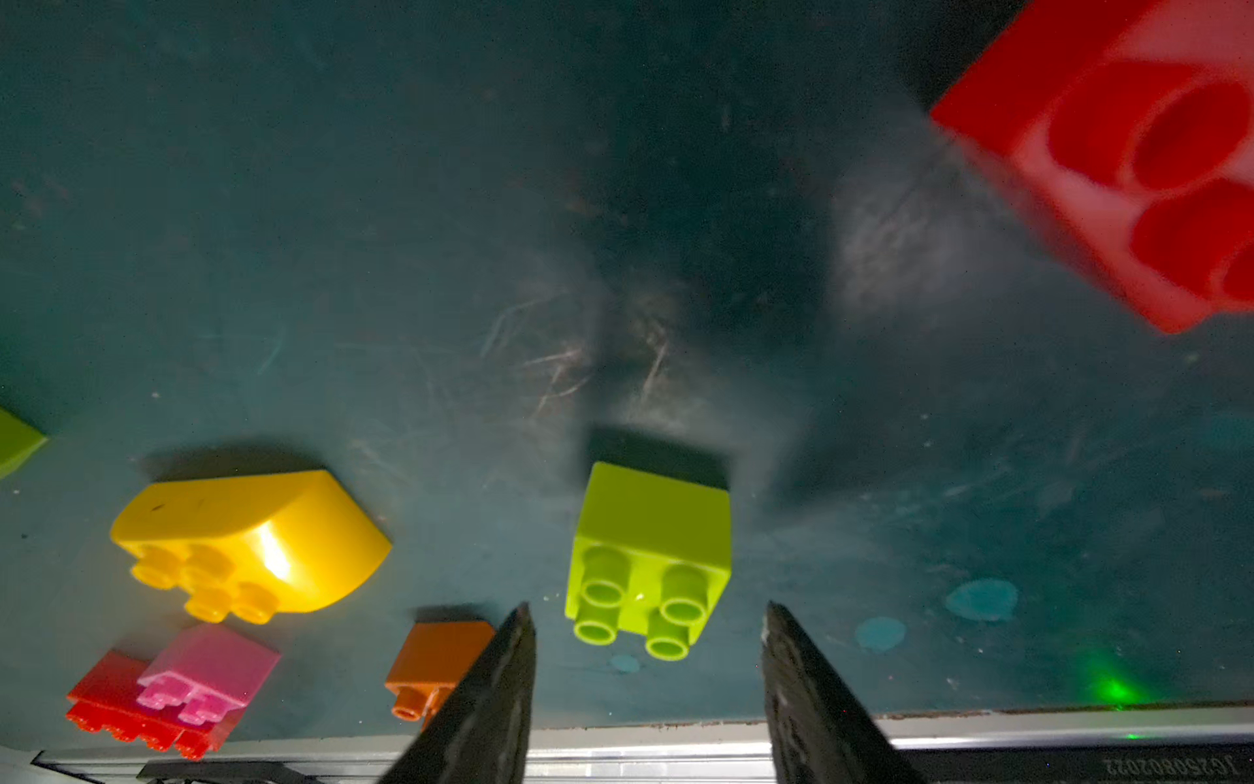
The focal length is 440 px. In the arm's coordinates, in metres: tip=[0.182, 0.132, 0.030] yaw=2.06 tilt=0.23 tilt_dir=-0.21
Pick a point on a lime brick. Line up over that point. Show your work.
Lime brick: at (650, 543)
Spot straight below the gripper: (639, 632)
Offset right in the picture ≈ 0.002 m
Offset up in the picture ≈ 0.024 m
Picture right, in the arm's axes = (cos(yaw), sin(yaw)) = (cos(2.06), sin(2.06)) = (-0.470, 0.883)
Picture up, in the arm's axes = (-sin(yaw), cos(yaw)) = (-0.883, -0.470)
Move = offset right × picture right + offset up × picture up = 0.002 × (-0.470, 0.883) + 0.024 × (-0.883, -0.470) = (-0.022, -0.010) m
New position = tip + move = (0.182, 0.132) + (-0.022, -0.010) = (0.160, 0.122) m
Distance to move = √((-0.022)² + (-0.010)²) = 0.024 m
Already lined up (within 0.02 m)? 0.024 ≥ 0.02, so no
